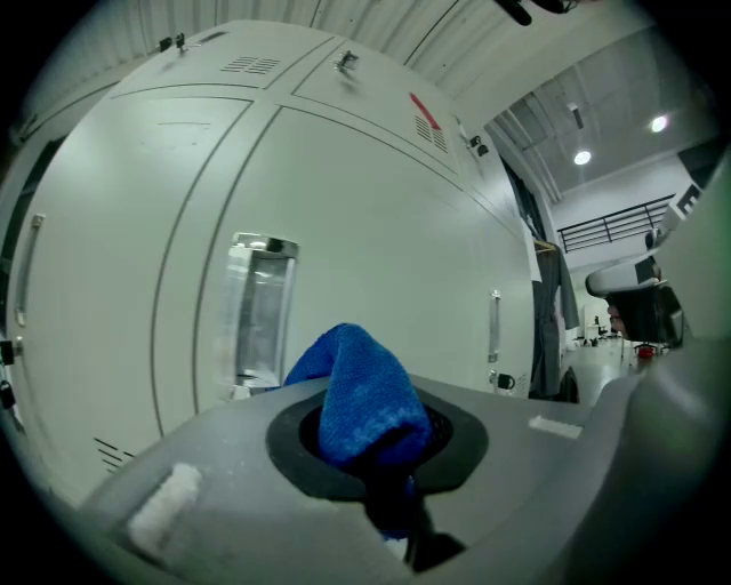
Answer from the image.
The camera's distance to the point at (215,224) comes out to 8 centimetres.
The camera's distance to the point at (330,293) comes out to 11 centimetres.
The camera's distance to the point at (466,217) comes out to 21 centimetres.
The camera's distance to the point at (275,186) comes out to 10 centimetres.
